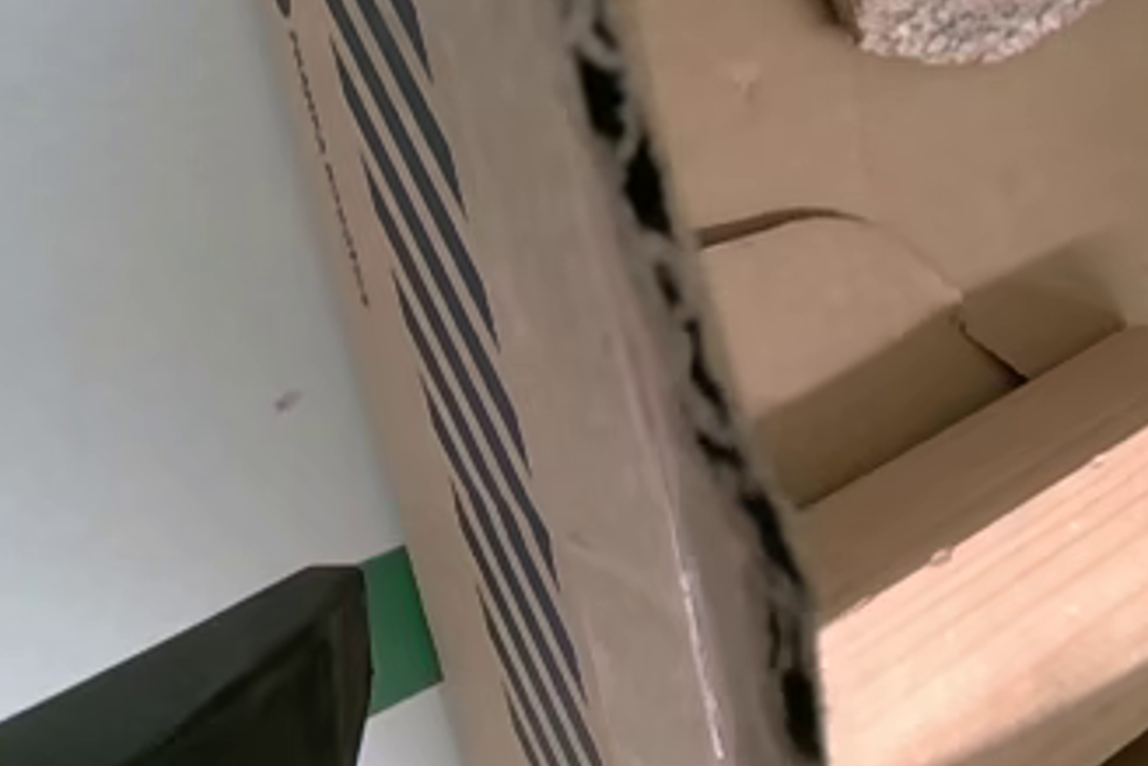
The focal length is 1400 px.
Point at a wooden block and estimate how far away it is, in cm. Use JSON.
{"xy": [1079, 554], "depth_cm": 24.3}
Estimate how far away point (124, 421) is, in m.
0.20
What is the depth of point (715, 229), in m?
0.24
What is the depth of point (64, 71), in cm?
19.0
